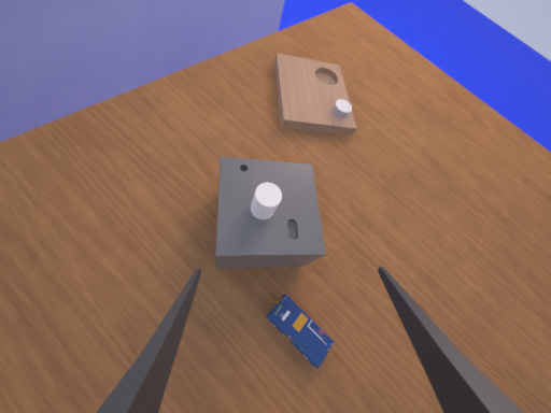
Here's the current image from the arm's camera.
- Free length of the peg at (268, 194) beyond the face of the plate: 1.3 inches
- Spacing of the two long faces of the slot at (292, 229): 0.4 inches
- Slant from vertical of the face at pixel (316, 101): 90 degrees
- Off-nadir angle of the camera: 27 degrees
